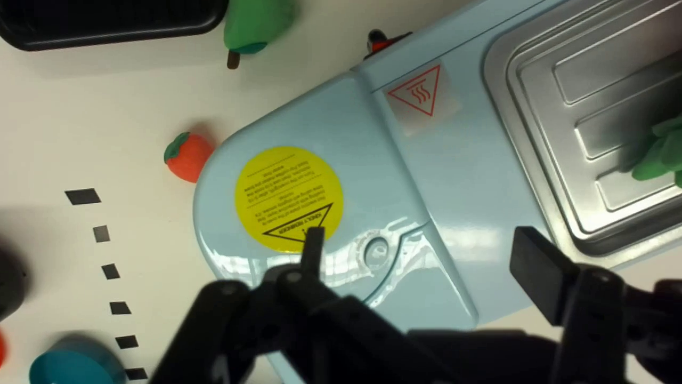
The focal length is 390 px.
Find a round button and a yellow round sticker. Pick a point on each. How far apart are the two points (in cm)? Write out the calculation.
Round button: pixel (376, 253), depth ≈ 23.3 cm
Yellow round sticker: pixel (291, 192), depth ≈ 22.7 cm
Offset across the image ≈ 6.2 cm
Depth offset = 23.3 - 22.7 = 0.6 cm
Total distance = √(offset across the image² + depth offset²) = √(6.2² + 0.6²) = 6.2 cm
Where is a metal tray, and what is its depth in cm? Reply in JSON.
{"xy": [618, 122], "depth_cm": 21.8}
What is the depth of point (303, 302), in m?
0.106
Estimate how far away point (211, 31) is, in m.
0.402
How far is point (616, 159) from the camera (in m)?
0.223
